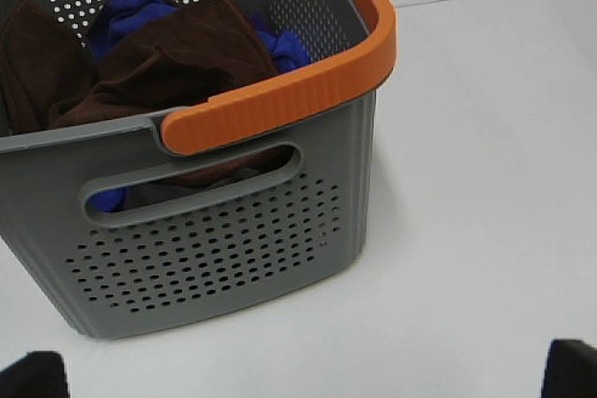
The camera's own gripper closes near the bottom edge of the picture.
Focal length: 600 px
### Determine if the end effector, advanced 0.29 m along its pointing direction, would still be short of the basket at (195,226).
No.

### left or right to line up w/ the basket at (195,226)? Tell me briefly.
Left!

